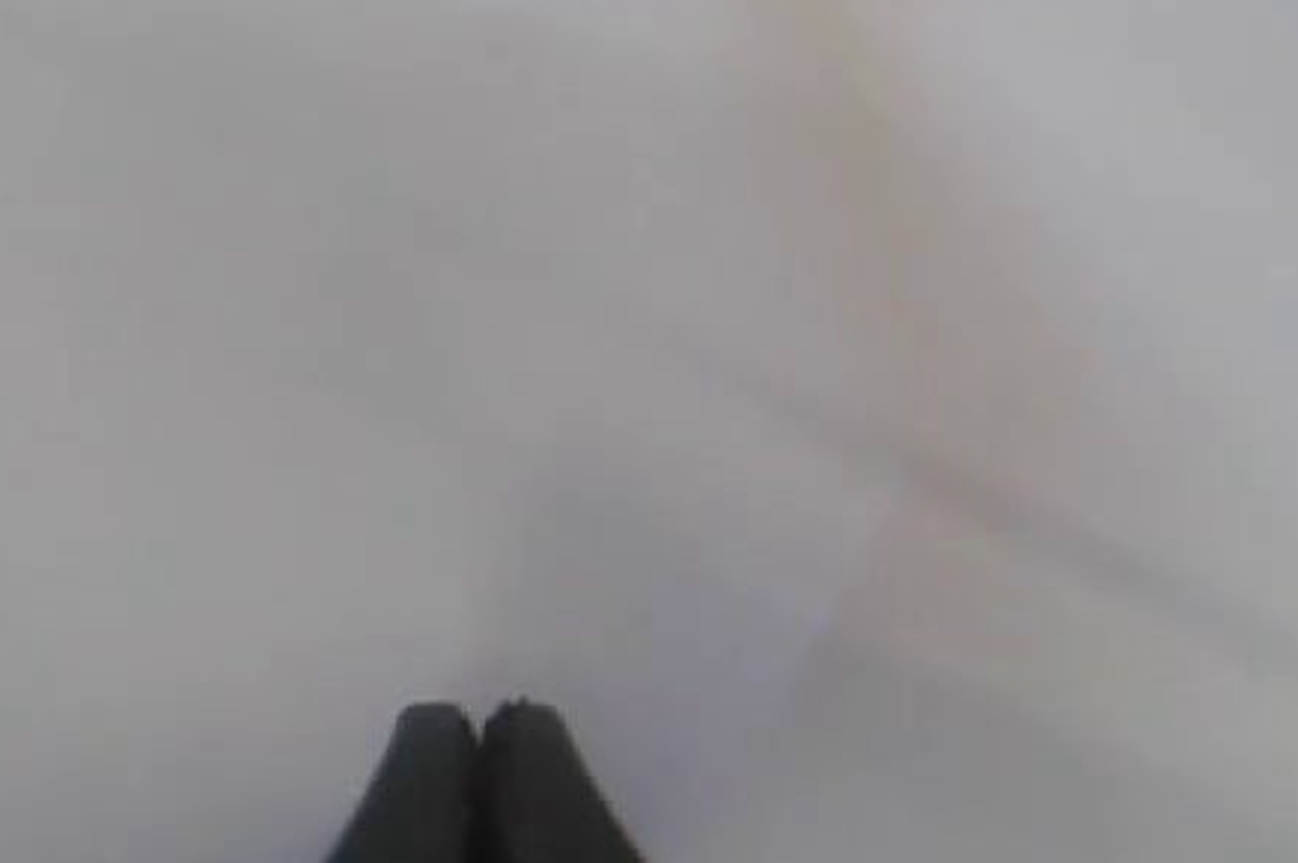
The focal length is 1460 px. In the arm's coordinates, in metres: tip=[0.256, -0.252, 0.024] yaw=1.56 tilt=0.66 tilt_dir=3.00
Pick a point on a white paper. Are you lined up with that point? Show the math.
White paper: at (352, 290)
Where the gripper would land if it went straight down: (463, 819)
Offset right in the image ≈ -0.011 m
Offset up in the image ≈ 0.049 m
Image right, in the arm's axes = (cos(yaw), sin(yaw)) = (cos(1.56), sin(1.56)) = (0.011, 1.000)
Image up, in the arm's axes = (-sin(yaw), cos(yaw)) = (-1.000, 0.011)
Move = offset right · image right + offset up · image up = -0.011 · (0.011, 1.000) + 0.049 · (-1.000, 0.011) = (-0.049, -0.010) m
Target = tip + move = (0.256, -0.252) + (-0.049, -0.010) = (0.207, -0.262) m
Length of the move = √((-0.049)² + (-0.010)²) = 0.050 m
Lined up (within 0.02 m)? 0.050 ≥ 0.02, so no
